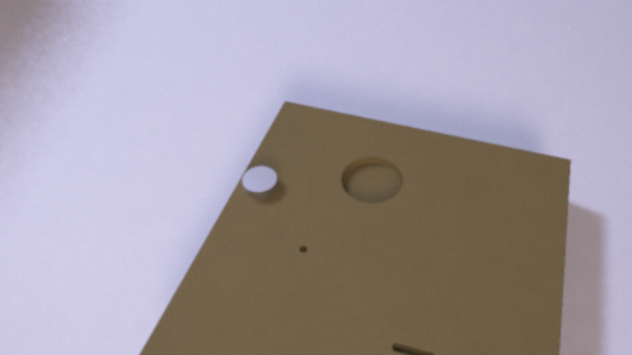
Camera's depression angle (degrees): 48
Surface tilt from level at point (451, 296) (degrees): 0
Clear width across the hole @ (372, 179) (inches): 1.6
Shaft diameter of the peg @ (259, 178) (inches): 0.9
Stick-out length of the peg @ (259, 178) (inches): 0.3
